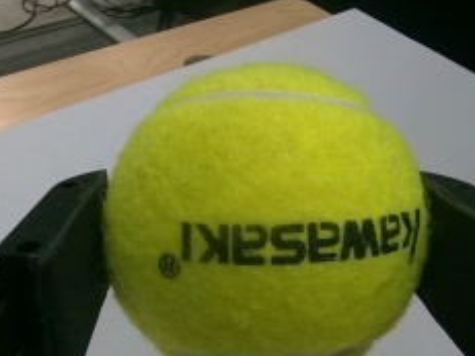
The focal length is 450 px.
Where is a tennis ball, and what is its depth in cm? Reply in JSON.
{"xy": [264, 212], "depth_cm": 6.2}
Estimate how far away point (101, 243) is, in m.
0.092
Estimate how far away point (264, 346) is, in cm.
6.8
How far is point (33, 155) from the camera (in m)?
0.332
